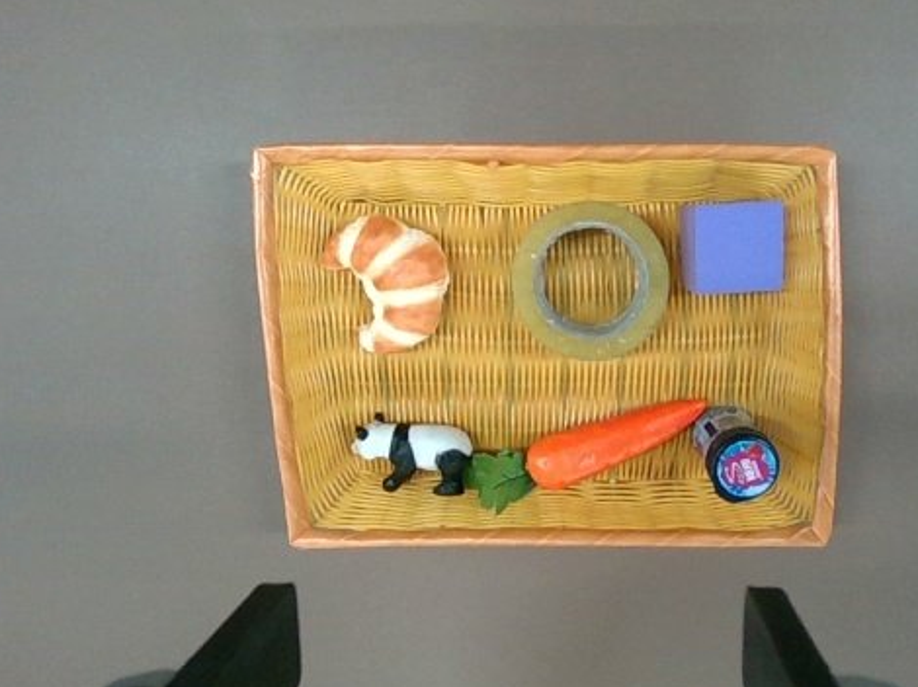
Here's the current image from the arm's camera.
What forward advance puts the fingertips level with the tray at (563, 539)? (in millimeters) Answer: 374 millimeters.
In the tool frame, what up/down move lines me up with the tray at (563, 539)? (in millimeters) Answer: 111 millimeters down.
